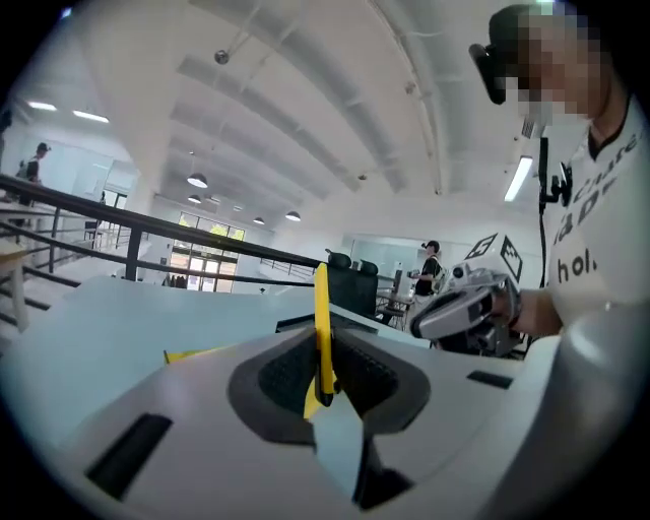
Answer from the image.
From the viewpoint, the spot at pixel (263, 332) is farther than the knife at (322, 330) by approximately 0.34 m.
Of the spot at pixel (415, 177) and the spot at pixel (237, 187), the more remote from the camera is the spot at pixel (237, 187).
Looking at the spot at pixel (384, 209) and the spot at pixel (232, 245), what sits nearer the lens is the spot at pixel (232, 245).
Between the spot at pixel (307, 319) and the spot at pixel (263, 117), the more distant from the lens is the spot at pixel (263, 117).
As the crow flies, the knife at (322, 330) to the spot at pixel (237, 187) is 6.56 m.
Going straight from the spot at pixel (263, 117) to the spot at pixel (307, 319) covers 3.75 m.
